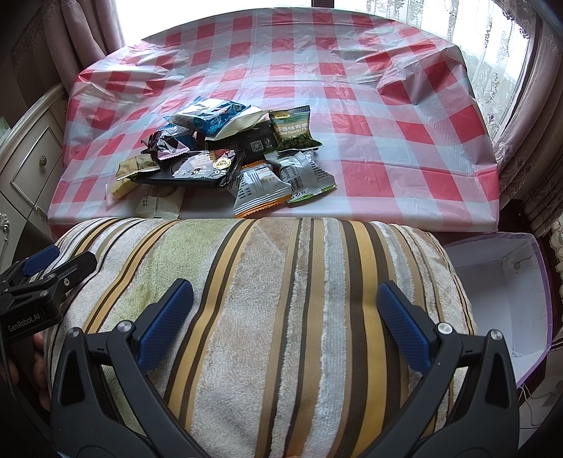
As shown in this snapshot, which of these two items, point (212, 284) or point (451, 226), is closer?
point (212, 284)

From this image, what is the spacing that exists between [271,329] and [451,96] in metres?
0.43

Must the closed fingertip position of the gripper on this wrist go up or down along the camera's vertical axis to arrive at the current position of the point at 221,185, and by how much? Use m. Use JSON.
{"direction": "up", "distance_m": 0.068}

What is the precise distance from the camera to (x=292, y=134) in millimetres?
230

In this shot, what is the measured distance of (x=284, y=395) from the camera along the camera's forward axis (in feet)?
0.21

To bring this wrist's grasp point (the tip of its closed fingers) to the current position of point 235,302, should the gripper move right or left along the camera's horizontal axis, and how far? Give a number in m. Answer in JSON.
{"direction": "left", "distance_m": 0.026}

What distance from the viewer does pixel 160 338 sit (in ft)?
0.22

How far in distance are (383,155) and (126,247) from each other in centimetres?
29.5

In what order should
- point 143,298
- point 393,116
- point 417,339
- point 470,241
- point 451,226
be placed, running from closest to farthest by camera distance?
1. point 417,339
2. point 143,298
3. point 451,226
4. point 470,241
5. point 393,116

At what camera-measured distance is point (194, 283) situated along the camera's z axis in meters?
0.11

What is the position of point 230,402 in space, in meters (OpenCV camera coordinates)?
(-0.022, 0.072, 0.060)

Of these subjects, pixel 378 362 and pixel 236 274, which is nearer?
pixel 378 362

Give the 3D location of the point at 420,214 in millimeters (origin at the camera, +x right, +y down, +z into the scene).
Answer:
(144, -5, 200)

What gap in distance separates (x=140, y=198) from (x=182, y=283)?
19.8 centimetres

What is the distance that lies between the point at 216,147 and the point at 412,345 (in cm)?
26.1

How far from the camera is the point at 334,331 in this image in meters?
0.09

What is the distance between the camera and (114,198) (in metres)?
0.23

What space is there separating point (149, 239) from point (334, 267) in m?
0.13

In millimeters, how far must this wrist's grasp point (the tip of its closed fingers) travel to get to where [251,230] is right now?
42

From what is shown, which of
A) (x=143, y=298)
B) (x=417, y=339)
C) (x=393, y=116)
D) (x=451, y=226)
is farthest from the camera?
(x=393, y=116)

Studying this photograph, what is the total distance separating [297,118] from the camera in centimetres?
24.3

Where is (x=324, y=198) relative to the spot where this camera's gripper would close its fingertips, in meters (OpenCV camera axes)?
(0.039, -0.057, 0.089)

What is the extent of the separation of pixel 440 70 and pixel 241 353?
48.1cm

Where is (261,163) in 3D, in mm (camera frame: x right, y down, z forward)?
(-27, -62, 237)

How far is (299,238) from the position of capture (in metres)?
0.14

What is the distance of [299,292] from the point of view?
0.10 m

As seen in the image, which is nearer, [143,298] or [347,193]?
[143,298]
